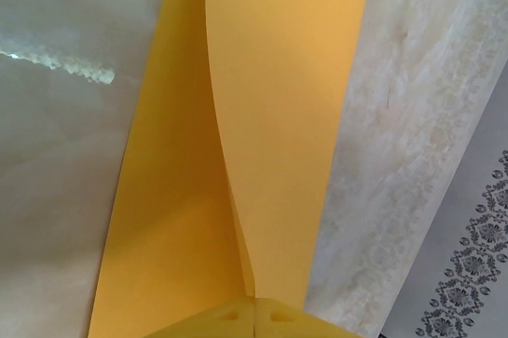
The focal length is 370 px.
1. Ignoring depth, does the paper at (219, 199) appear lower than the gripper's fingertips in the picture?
No.
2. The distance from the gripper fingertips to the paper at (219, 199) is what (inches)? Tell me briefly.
2 inches, roughly.
